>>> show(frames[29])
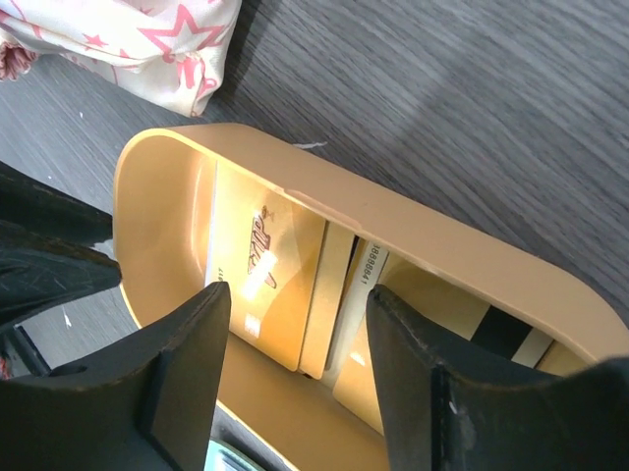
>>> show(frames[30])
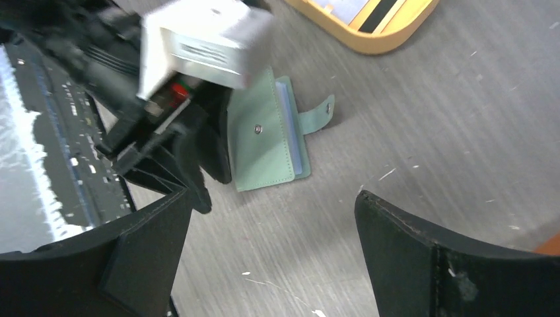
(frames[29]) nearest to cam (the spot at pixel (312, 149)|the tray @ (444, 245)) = The tray @ (444, 245).
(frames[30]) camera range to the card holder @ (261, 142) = 10.1 inches.
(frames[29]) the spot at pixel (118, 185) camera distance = 6.5 inches.
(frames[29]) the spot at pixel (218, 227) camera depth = 7.1 inches.
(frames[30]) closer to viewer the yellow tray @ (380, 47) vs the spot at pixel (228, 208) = The yellow tray @ (380, 47).
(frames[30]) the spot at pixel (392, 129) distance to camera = 10.2 inches.
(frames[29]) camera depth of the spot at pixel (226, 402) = 6.7 inches.
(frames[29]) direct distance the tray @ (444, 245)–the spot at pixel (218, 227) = 4.0 inches.
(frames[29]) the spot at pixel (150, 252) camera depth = 7.5 inches.
